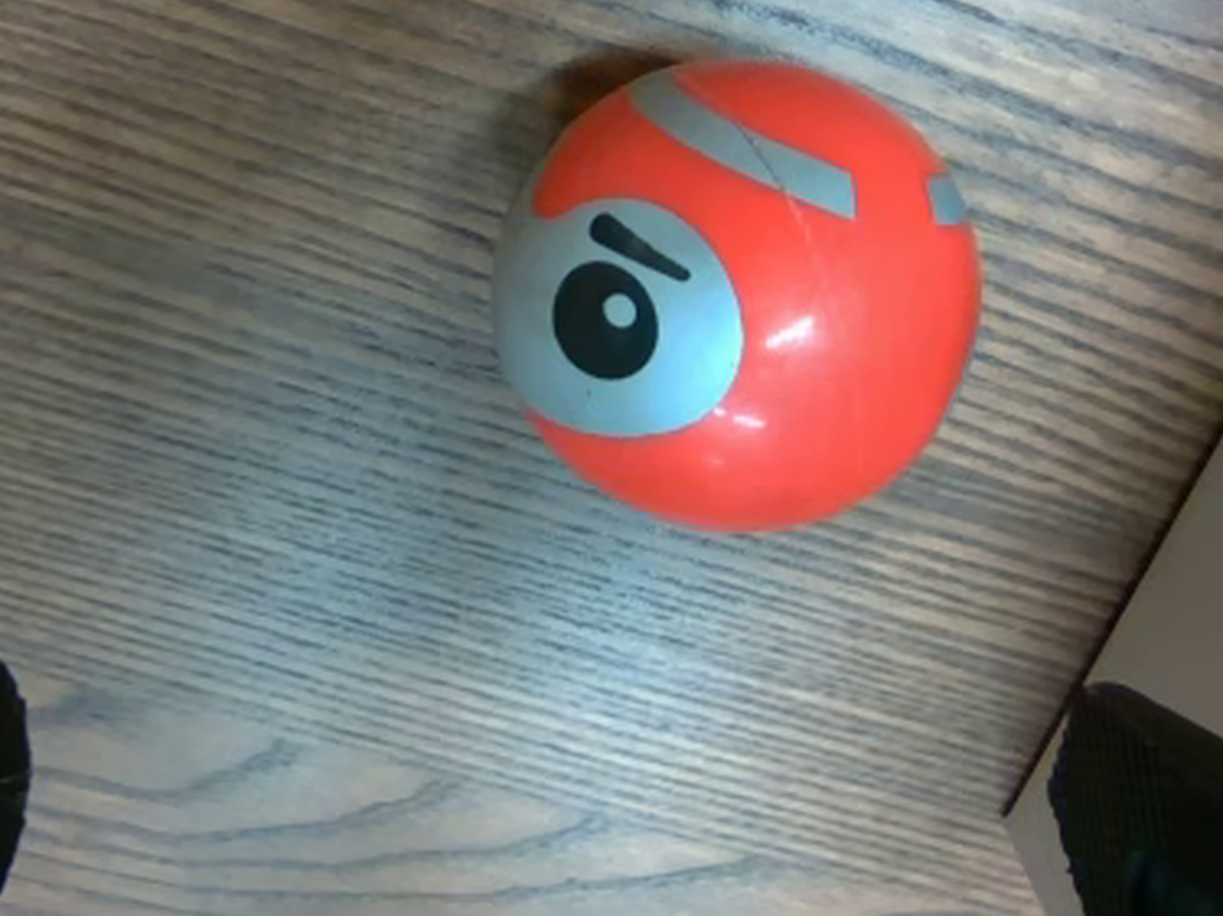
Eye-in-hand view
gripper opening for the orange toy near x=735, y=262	53 millimeters
